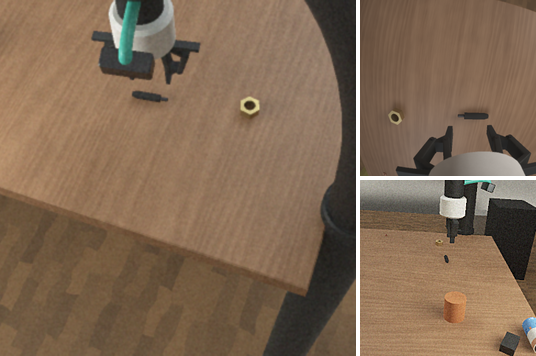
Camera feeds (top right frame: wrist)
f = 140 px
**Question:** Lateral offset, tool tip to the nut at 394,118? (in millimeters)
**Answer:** 138 millimeters left, roughly.

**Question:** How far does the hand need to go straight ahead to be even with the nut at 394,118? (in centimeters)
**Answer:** Estimated 6.5 centimeters.

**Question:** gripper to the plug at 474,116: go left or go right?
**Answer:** Right, no doubt.

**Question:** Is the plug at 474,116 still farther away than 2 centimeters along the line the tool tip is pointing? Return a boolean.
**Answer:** True

